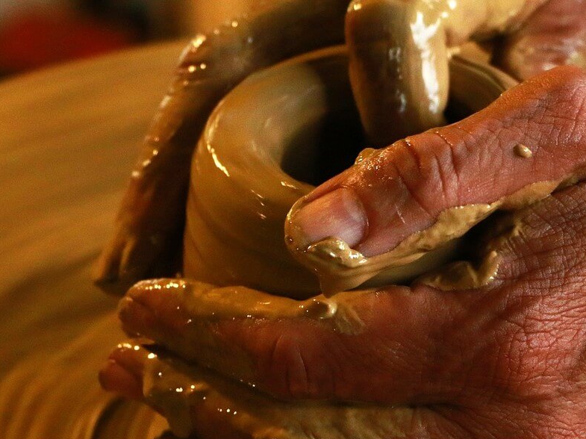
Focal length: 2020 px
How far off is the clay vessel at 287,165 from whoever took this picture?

58.1cm

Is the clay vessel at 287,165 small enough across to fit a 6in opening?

Yes

